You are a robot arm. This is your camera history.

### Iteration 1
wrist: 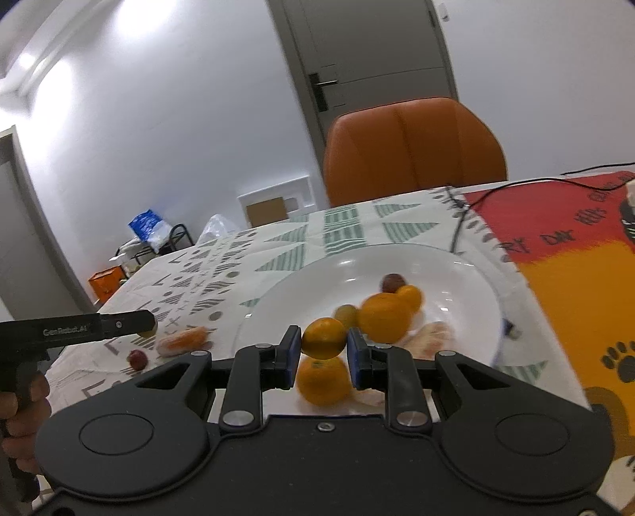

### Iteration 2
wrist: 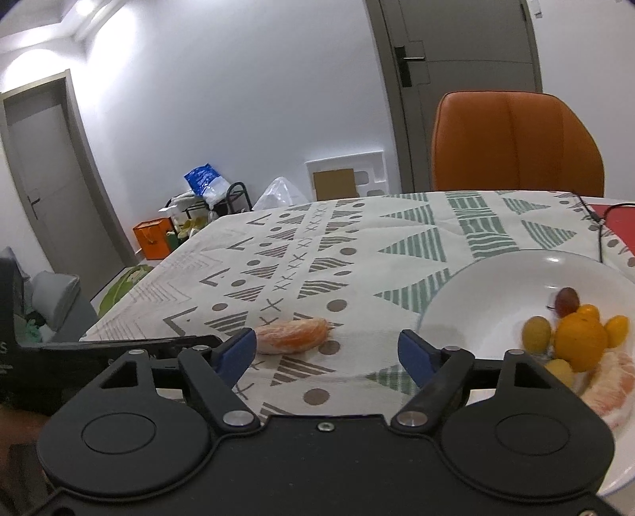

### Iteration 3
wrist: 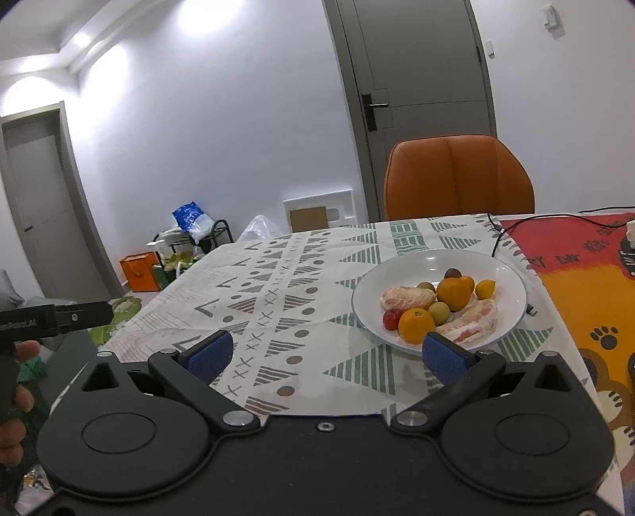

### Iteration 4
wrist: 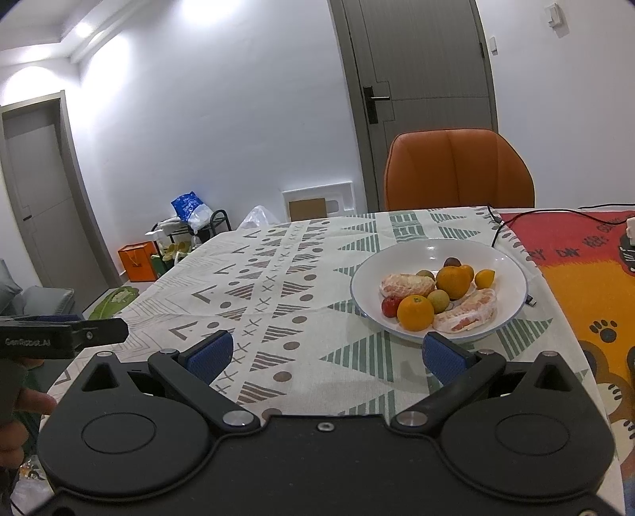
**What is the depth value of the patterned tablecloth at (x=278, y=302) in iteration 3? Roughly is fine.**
About 43 centimeters

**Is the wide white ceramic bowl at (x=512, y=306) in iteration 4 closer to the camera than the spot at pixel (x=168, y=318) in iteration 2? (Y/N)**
Y

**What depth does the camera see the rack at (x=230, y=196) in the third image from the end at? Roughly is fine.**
About 182 centimeters

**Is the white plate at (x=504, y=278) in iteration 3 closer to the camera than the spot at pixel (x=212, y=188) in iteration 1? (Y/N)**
Y

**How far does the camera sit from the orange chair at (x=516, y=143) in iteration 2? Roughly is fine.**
About 57 centimeters

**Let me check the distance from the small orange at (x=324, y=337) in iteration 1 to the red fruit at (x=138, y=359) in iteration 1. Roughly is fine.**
About 28 centimeters

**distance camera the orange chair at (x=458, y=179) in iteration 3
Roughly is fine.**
About 81 centimeters

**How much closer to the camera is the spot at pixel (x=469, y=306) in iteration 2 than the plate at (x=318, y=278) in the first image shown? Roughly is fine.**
9 centimeters

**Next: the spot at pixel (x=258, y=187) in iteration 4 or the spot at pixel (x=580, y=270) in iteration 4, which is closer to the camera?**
The spot at pixel (x=580, y=270) in iteration 4

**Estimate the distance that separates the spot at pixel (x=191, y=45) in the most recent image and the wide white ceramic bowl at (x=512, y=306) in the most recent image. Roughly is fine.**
About 226 centimeters

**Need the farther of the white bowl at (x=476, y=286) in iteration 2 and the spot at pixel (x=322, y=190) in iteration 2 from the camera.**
The spot at pixel (x=322, y=190) in iteration 2

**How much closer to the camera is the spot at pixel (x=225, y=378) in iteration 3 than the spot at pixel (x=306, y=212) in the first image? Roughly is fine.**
144 centimeters

